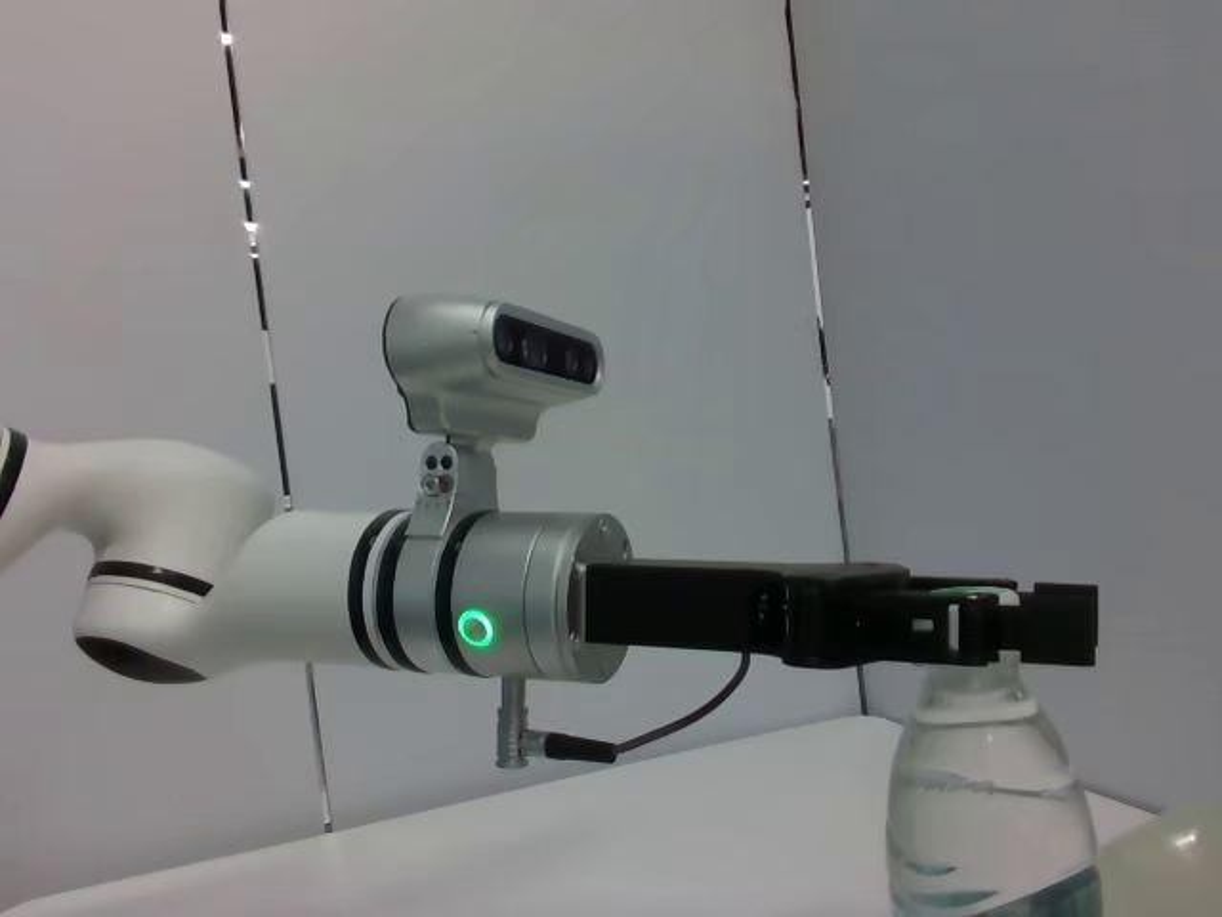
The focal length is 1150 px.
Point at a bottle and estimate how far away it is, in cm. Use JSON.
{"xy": [990, 830], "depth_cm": 32.1}
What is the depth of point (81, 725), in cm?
71.9
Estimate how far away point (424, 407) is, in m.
0.387
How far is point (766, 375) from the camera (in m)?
0.861
